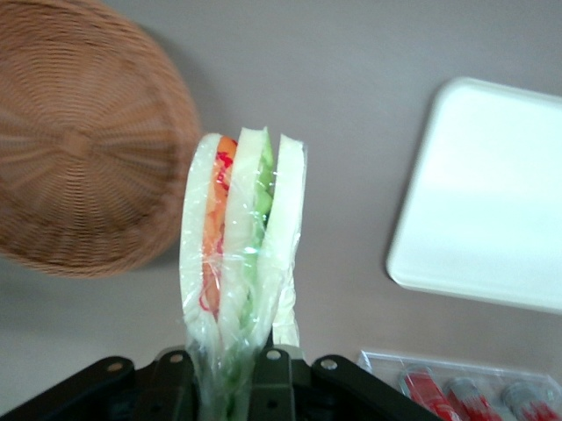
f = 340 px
The spot at column 112, row 379 and the sandwich seen at column 241, row 254: which of them is farther from the lens?
The sandwich seen at column 241, row 254

Distance of the basket seen at column 80, row 149 from camera < 840 mm?
Yes

I want the depth gap: how far behind the spot at column 276, row 344 is the spot at column 41, row 365? No need to be exact.
367 mm

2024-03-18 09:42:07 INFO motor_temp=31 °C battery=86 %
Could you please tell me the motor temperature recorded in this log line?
The recorded motor temperature is 31 °C.

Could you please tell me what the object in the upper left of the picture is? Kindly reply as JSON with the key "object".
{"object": "round woven wicker basket"}

ok so the spot at column 284, row 313 and the spot at column 29, row 41, which one is further away from the camera in this shot
The spot at column 29, row 41

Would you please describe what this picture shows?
A black gripper is at a plastic-wrapped sandwich above a grey surface, with a round woven basket, a white tray and a clear container of red and silver items around it.

